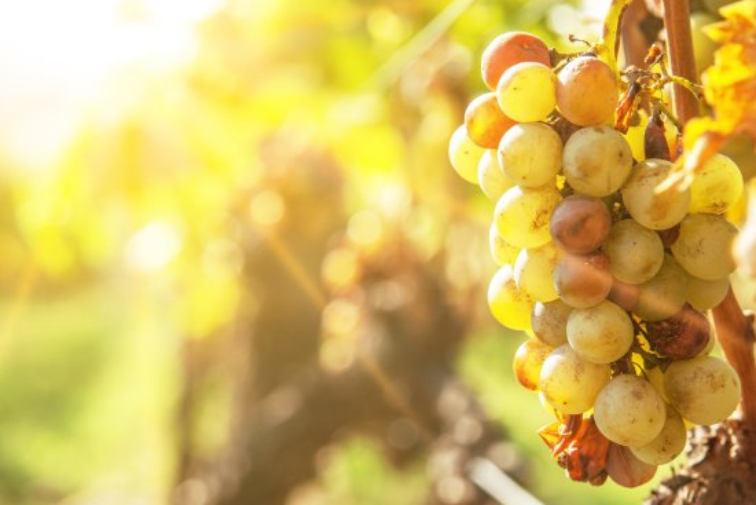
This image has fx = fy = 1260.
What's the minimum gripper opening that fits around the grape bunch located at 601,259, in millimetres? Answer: about 62 mm
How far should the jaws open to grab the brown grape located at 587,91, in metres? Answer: about 0.016 m
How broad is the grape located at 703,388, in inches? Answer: about 0.8 in
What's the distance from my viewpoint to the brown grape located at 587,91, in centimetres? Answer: about 30.0 cm
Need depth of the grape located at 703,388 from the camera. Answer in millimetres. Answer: about 309 mm
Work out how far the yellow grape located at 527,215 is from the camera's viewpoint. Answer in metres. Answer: about 0.311 m
